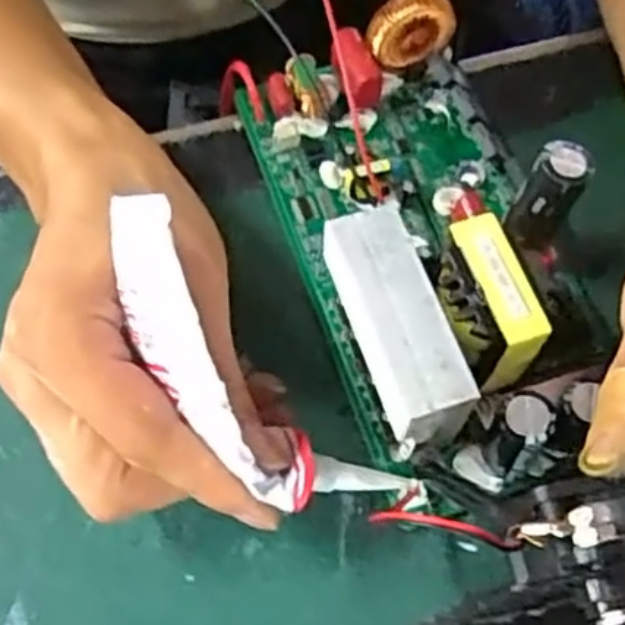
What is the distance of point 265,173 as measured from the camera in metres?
0.34

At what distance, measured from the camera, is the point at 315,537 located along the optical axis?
287 mm

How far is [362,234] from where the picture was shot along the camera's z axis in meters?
0.27

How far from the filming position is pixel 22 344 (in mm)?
235

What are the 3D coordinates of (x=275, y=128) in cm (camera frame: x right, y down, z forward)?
(-1.5, -7.3, 34.4)

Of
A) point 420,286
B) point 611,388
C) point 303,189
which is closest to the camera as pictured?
point 611,388

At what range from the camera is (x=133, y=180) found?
0.876 ft

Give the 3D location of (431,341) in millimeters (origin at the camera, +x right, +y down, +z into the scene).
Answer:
(35, 9, 257)

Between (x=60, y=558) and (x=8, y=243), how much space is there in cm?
12.0

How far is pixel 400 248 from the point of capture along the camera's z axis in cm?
27.0

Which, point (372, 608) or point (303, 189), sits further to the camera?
point (303, 189)

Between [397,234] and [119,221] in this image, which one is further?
[397,234]

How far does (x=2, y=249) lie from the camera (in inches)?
12.81

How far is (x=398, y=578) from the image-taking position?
0.28 metres

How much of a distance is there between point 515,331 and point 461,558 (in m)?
0.08

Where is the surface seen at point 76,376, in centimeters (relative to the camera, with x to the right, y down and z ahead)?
(-6.4, 1.7, 23.3)

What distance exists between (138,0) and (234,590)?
322 millimetres

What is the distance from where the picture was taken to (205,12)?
48.1 centimetres

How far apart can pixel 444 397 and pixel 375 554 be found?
0.220 feet

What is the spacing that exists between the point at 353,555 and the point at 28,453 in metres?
0.12

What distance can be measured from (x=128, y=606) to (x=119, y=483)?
52 millimetres

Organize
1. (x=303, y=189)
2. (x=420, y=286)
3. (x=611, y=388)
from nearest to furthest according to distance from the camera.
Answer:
1. (x=611, y=388)
2. (x=420, y=286)
3. (x=303, y=189)

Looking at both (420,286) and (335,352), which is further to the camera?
(335,352)
